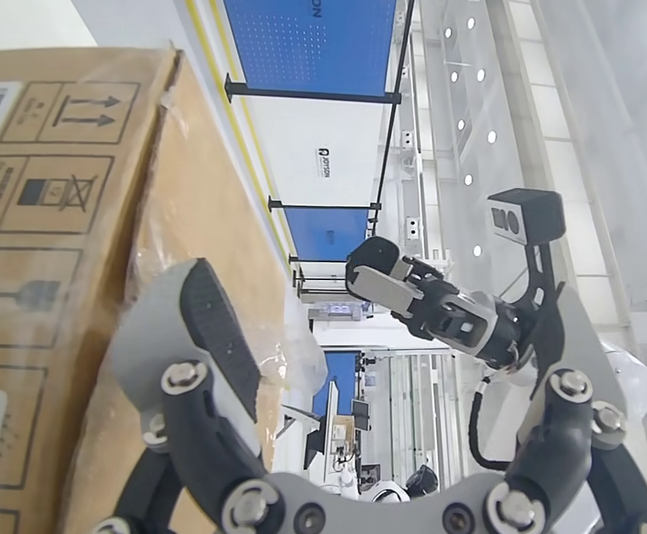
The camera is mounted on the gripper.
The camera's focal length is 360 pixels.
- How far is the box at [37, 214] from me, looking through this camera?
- roughly 137 mm
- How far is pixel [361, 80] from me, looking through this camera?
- roughly 2318 mm
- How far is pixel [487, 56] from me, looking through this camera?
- roughly 8387 mm
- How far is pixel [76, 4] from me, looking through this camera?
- roughly 1110 mm
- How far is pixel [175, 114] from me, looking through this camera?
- roughly 169 mm
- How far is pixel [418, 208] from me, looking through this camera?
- roughly 8906 mm
